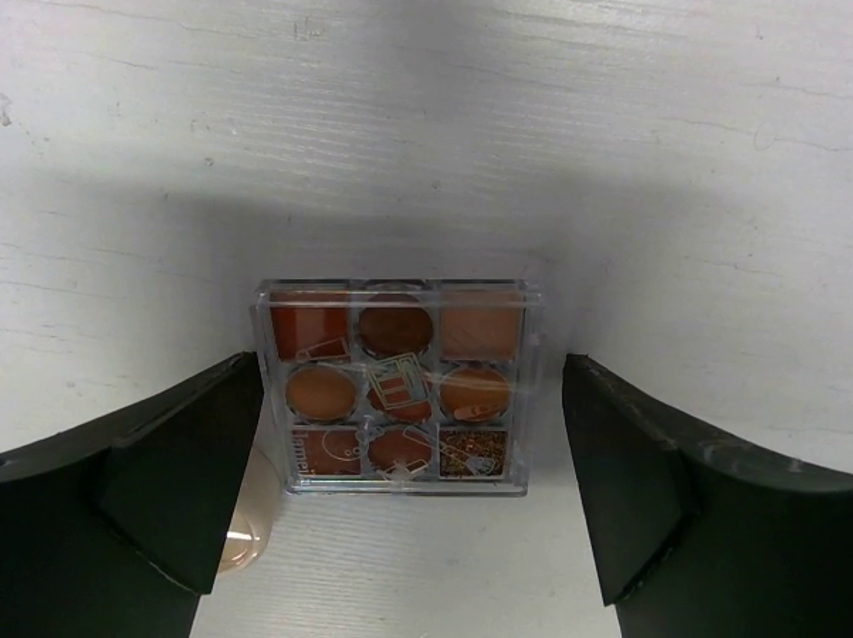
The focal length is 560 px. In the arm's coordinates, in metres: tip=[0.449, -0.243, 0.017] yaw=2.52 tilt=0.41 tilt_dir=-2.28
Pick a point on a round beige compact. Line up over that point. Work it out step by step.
Round beige compact: pixel (249, 539)
Spot straight below the gripper: (409, 365)
Offset right in the picture ≈ -0.048 m
Offset up in the picture ≈ -0.052 m
Picture right, in the arm's axes = (cos(yaw), sin(yaw)) = (cos(2.52), sin(2.52)) = (-0.813, 0.582)
Picture up, in the arm's axes = (-sin(yaw), cos(yaw)) = (-0.582, -0.813)
Move = offset right × picture right + offset up × picture up = -0.048 × (-0.813, 0.582) + (-0.052) × (-0.582, -0.813) = (0.069, 0.014) m
Goal = tip + move = (0.449, -0.243) + (0.069, 0.014) = (0.518, -0.229) m
Distance to move = √(0.069² + 0.014²) = 0.070 m
Lined up before moving (within 0.02 m)? 0.070 ≥ 0.02, so no
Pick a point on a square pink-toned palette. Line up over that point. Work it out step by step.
Square pink-toned palette: pixel (395, 387)
Spot straight below the gripper: (409, 365)
Offset right in the picture ≈ -0.003 m
Offset up in the picture ≈ -0.004 m
Picture right, in the arm's axes = (cos(yaw), sin(yaw)) = (cos(2.52), sin(2.52)) = (-0.813, 0.582)
Picture up, in the arm's axes = (-sin(yaw), cos(yaw)) = (-0.582, -0.813)
Move = offset right × picture right + offset up × picture up = -0.003 × (-0.813, 0.582) + (-0.004) × (-0.582, -0.813) = (0.005, 0.002) m
Goal = tip + move = (0.449, -0.243) + (0.005, 0.002) = (0.454, -0.241) m
Distance to move = √(0.005² + 0.002²) = 0.005 m
Lined up before moving (within 0.02 m)? 0.005 < 0.02, so yes
